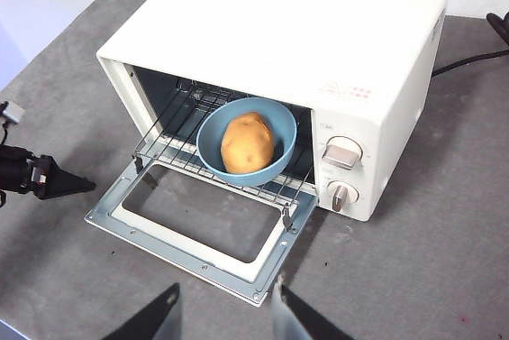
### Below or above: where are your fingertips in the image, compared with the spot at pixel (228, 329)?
Above

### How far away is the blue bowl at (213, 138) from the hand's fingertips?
Approximately 40.0 centimetres

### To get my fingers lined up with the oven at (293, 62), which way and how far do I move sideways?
Right 6.8 centimetres

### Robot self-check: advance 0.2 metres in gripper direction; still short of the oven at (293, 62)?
Yes

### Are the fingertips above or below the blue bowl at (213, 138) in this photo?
Below

